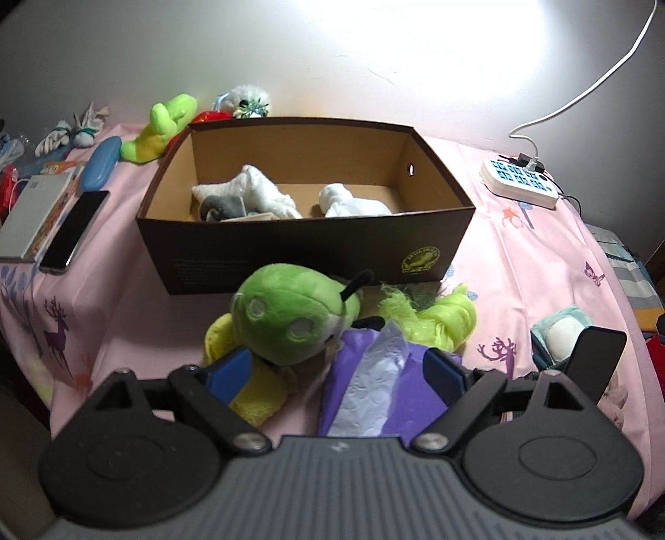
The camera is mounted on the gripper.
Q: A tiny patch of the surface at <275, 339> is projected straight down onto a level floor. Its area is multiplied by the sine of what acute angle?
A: approx. 27 deg
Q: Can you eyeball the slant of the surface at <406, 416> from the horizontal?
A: approx. 10 deg
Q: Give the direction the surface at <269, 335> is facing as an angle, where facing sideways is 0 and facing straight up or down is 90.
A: approx. 30 deg
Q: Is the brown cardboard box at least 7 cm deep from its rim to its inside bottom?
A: yes
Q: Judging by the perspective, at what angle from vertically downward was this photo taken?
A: approx. 41 deg
